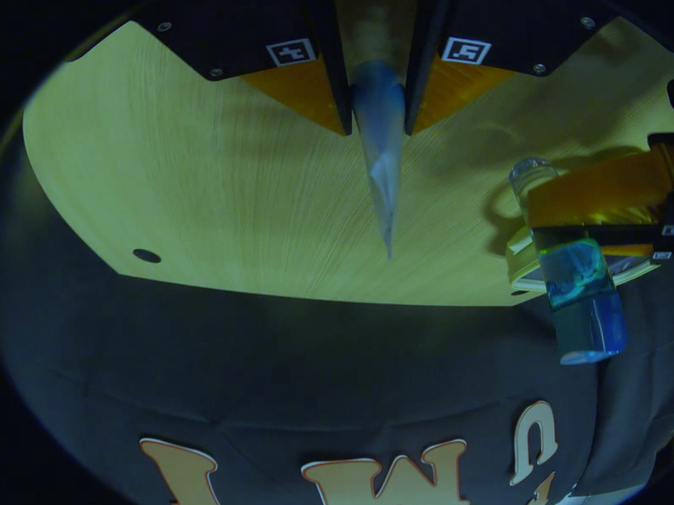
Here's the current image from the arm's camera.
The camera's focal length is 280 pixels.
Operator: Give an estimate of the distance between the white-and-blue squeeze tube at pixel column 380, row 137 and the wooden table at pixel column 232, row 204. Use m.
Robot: 0.212 meters.
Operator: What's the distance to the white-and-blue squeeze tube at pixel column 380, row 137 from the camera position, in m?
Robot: 0.109 meters.
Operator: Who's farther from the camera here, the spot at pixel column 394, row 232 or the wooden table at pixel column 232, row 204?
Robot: The spot at pixel column 394, row 232.
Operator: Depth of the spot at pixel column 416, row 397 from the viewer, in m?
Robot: 0.472 meters.
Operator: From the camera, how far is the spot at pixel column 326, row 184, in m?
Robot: 0.249 meters.
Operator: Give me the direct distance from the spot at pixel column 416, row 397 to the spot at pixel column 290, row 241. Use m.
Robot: 0.439 meters.
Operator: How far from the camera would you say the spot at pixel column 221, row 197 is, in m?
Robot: 0.263 meters.
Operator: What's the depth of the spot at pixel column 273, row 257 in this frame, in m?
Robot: 0.396 meters.
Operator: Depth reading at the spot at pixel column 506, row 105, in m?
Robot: 0.144 meters.
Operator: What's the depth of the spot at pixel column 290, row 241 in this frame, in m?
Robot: 0.351 meters.
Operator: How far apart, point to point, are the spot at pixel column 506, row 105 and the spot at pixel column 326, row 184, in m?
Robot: 0.178 meters.
